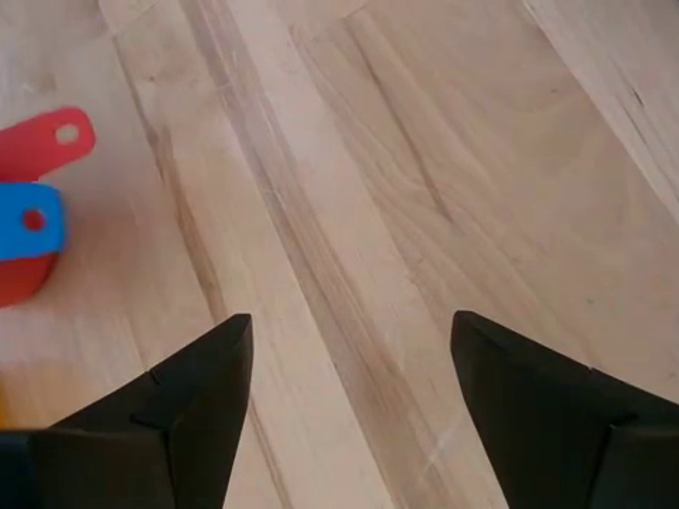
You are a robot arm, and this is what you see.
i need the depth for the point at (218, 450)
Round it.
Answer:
8 centimetres
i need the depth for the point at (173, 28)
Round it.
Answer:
25 centimetres
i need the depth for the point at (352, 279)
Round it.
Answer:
20 centimetres
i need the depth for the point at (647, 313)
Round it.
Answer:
17 centimetres
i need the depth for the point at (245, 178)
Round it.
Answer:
22 centimetres
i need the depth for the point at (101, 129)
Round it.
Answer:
26 centimetres
